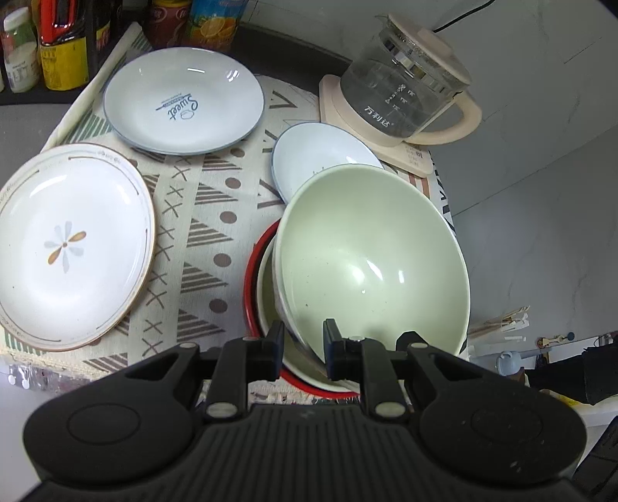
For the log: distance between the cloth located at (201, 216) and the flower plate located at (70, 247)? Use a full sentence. As the crow flies, the cloth located at (201, 216) to the flower plate located at (70, 247) is 14.6 cm.
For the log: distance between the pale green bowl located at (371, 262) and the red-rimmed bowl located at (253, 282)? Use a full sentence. As the crow flies, the pale green bowl located at (371, 262) to the red-rimmed bowl located at (253, 282) is 9.3 cm.
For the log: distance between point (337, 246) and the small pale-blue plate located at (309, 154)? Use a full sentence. As the crow flies, point (337, 246) to the small pale-blue plate located at (309, 154) is 20.2 cm.
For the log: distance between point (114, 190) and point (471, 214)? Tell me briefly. As the crow flies, point (114, 190) to point (471, 214) is 116.8 cm.
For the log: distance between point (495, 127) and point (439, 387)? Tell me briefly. As the crow flies, point (495, 127) to point (439, 387) is 80.1 cm.
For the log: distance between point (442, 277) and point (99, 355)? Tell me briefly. As the crow flies, point (442, 277) to point (99, 355) is 30.4 cm.
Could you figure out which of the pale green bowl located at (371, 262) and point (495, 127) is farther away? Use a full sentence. In this photo, of the pale green bowl located at (371, 262) and point (495, 127), the more distant one is point (495, 127).
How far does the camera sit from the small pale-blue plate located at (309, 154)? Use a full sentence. From the look of it, the small pale-blue plate located at (309, 154) is 36.9 cm from the camera.
